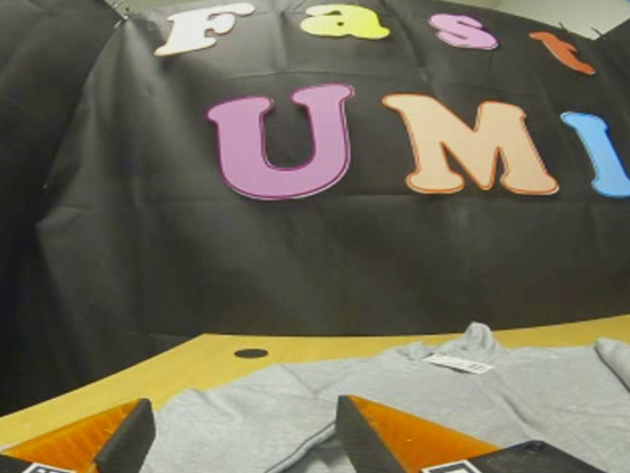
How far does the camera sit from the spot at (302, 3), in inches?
31
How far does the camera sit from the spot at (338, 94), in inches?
29
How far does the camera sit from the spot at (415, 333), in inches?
28
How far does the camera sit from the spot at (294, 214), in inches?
29
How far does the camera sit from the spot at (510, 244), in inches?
28
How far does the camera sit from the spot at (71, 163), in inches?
27
